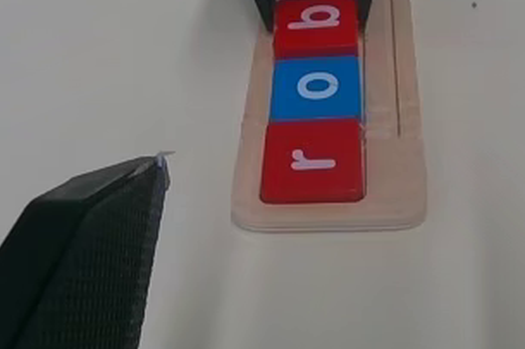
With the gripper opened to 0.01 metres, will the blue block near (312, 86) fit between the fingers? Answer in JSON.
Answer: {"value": false}
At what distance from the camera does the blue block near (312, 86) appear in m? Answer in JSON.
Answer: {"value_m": 0.237}
